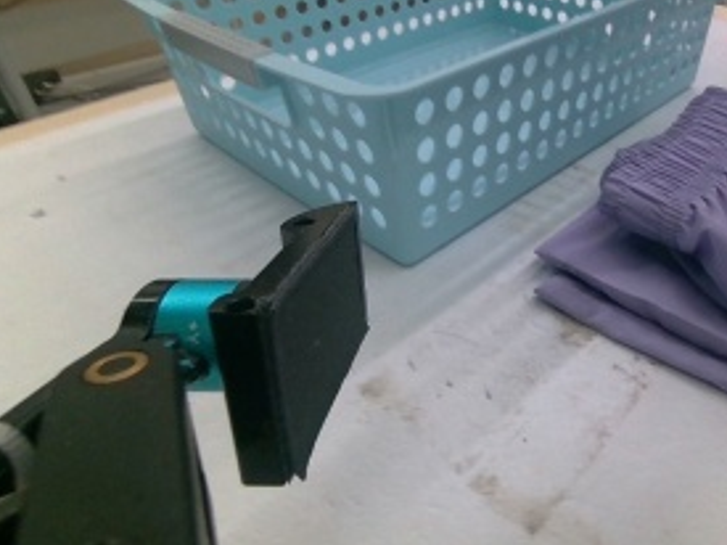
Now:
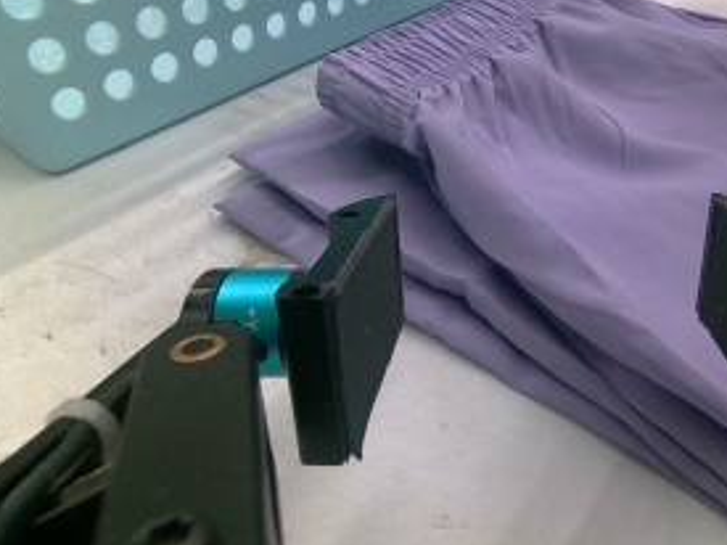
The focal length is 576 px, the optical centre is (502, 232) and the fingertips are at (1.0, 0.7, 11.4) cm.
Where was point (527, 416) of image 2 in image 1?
out of view
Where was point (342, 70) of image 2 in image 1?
[623, 186]
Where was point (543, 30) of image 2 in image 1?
out of view
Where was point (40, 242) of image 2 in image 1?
[418, 316]
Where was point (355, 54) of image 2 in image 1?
[626, 173]
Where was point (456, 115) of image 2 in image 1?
[724, 221]
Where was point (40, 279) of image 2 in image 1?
[428, 342]
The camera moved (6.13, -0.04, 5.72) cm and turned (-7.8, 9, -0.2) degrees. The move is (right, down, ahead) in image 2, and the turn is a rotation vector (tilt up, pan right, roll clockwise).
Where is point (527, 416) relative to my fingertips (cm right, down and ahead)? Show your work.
In image 1: out of view, so can't triangulate
Depth by eye ≈ 13.8 cm
Right of the camera = (x - centre x) * depth / focal length = (527 - 502) * 13.8 / 576 = 0.6 cm
Down from the camera = (y - centre y) * depth / focal length = (416 - 232) * 13.8 / 576 = 4.4 cm
From the fingertips = (right, down, depth) - fingertips = (0.6, 4.4, 13.8) - (1.0, 0.7, 11.4) = (-0.4, 3.7, 2.4) cm
Between the fingers? no
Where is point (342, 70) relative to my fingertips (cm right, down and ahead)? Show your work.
In image 1: (623, 186)
Lens distortion: small
Corrected for the turn = (623, 186) rotated by (7.8, -9, 0.2) degrees = (532, 108)
Shift in x = 532 - 342 = 190 px
Pixels from centre = 532 - 502 = 30 px
Depth = (focal length * move right - pixels from centre * move ahead) / shift = (576 * 6.13 - 30 * 5.72) / 190 = (3530.88 - 171.6) / 190 = 3359.28 / 190 = 17.7 cm
Right of the camera = (x - centre x) * depth / focal length = (342 - 502) * 17.7 / 576 = -4.9 cm
Down from the camera = (y - centre y) * depth / focal length = (70 - 232) * 17.7 / 576 = -5.0 cm
From the fingertips = (right, down, depth) - fingertips = (-4.9, -5.0, 17.7) - (1.0, 0.7, 11.4) = (-5.9, -5.7, 6.3) cm
Between the fingers? no
